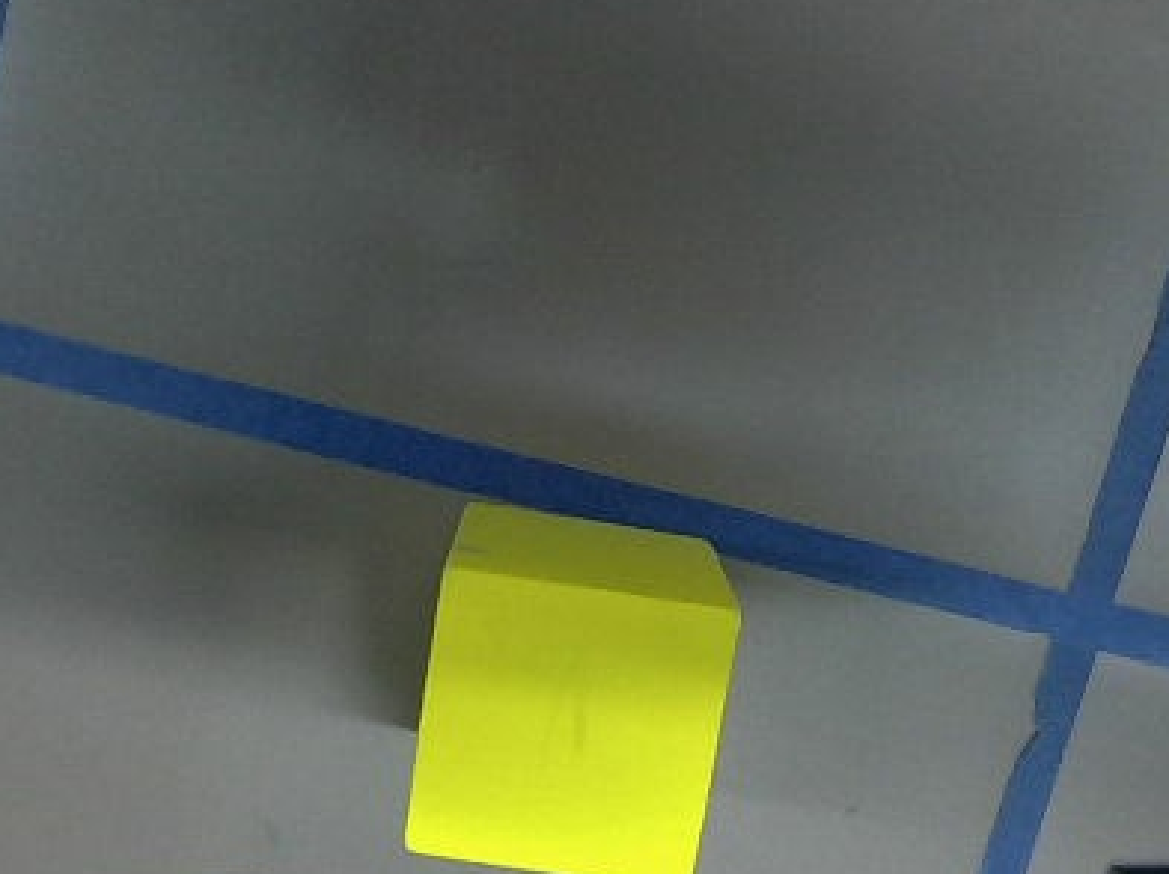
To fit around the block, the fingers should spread 46 millimeters.
